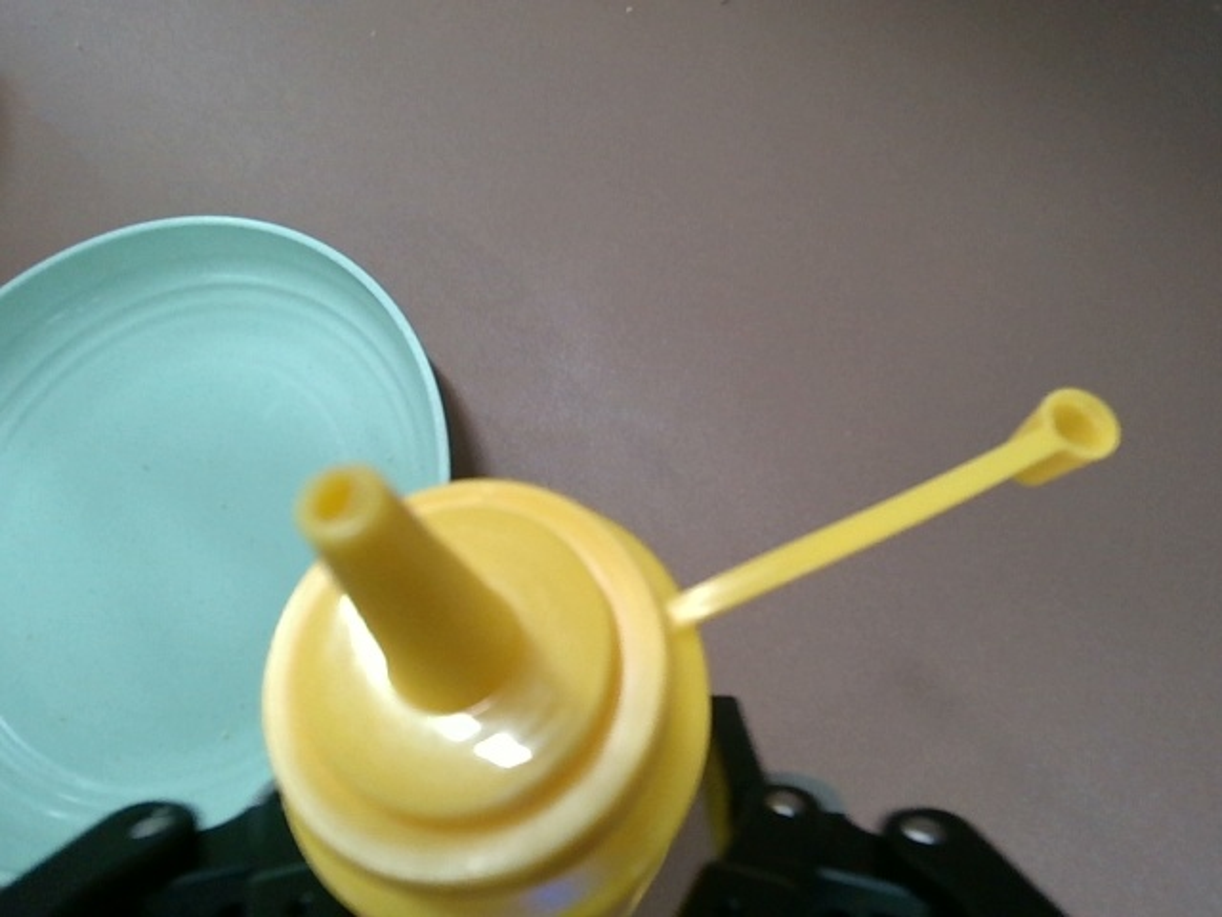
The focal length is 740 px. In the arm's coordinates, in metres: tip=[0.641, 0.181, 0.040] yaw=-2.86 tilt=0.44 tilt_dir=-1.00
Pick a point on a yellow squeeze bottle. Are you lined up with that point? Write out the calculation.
Yellow squeeze bottle: at (485, 686)
Going straight down, the gripper lands at: (566, 730)
Offset right in the image: about 0.007 m (measured parallel to the ground, though from here the point appears left of the landing spot)
Offset up in the image: about 0.009 m
Image right, in the arm's axes = (cos(yaw), sin(yaw)) = (cos(-2.86), sin(-2.86)) = (-0.961, -0.278)
Image up, in the arm's axes = (-sin(yaw), cos(yaw)) = (0.278, -0.961)
Move = offset right * image right + offset up * image up = 0.007 * (-0.961, -0.278) + 0.009 * (0.278, -0.961) = (-0.004, -0.011) m
Target = tip + move = (0.641, 0.181) + (-0.004, -0.011) = (0.637, 0.170) m
Length of the move = sqrt((-0.004)^2 + (-0.011)^2) = 0.012 m
Lined up (within 0.02 m)? 0.012 < 0.02, so yes
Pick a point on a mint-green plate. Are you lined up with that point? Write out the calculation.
Mint-green plate: at (197, 362)
Going straight down, the gripper lands at: (566, 730)
Offset right in the image: about -0.136 m
Offset up in the image: about 0.116 m
Image right, in the arm's axes = (cos(yaw), sin(yaw)) = (cos(-2.86), sin(-2.86)) = (-0.961, -0.278)
Image up, in the arm's axes = (-sin(yaw), cos(yaw)) = (0.278, -0.961)
Move = offset right * image right + offset up * image up = -0.136 * (-0.961, -0.278) + 0.116 * (0.278, -0.961) = (0.163, -0.074) m
Target = tip + move = (0.641, 0.181) + (0.163, -0.074) = (0.804, 0.107) m
Length of the move = sqrt(0.163^2 + (-0.074)^2) = 0.179 m
Lined up (within 0.02 m)? 0.179 >= 0.02, so no
